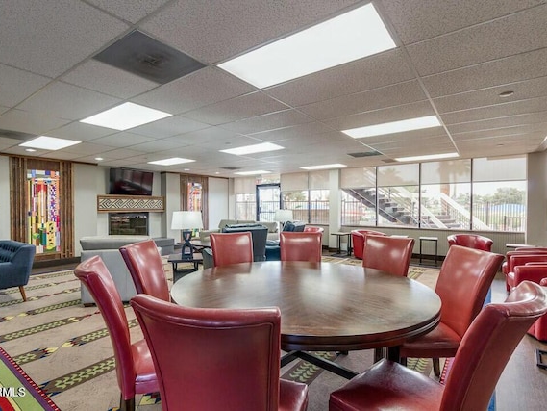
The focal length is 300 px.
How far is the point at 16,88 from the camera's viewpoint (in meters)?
2.59

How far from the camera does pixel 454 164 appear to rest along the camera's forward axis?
737cm

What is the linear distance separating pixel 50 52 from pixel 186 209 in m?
7.72

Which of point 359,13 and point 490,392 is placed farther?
point 359,13

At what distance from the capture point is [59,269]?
19.9 feet

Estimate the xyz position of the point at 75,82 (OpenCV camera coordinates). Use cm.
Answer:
(-172, -107, 250)

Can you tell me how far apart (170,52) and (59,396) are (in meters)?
2.50

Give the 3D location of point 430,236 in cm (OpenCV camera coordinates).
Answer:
(390, 77, 754)

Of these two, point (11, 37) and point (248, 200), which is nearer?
point (11, 37)

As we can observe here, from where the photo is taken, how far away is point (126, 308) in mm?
3782

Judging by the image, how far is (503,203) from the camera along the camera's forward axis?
7.06 meters

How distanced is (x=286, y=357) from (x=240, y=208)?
9169mm

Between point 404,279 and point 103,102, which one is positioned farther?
point 103,102

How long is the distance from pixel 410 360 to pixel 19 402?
2.96m

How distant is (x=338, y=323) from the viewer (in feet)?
4.23

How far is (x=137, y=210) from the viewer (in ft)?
27.3

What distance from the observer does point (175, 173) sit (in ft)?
30.2

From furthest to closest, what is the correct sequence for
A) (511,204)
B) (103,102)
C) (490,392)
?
(511,204) > (103,102) > (490,392)

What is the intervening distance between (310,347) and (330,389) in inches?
49.7

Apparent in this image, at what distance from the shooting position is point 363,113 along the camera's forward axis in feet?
11.4

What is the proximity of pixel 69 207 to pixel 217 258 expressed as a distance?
5723 mm

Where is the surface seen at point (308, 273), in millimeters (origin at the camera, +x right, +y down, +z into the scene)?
(265, 529, 2305)

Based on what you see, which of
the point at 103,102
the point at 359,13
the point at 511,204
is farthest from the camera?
the point at 511,204
